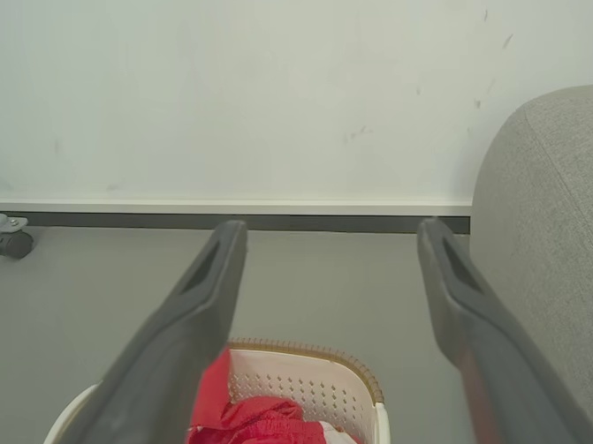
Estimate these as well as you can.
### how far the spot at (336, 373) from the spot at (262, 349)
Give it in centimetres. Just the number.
8.6

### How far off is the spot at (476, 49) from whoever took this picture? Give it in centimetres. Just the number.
58.3

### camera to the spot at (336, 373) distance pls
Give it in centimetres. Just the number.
45.8

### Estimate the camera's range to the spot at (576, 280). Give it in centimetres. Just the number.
28.1

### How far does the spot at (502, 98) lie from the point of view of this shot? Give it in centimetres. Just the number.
61.3

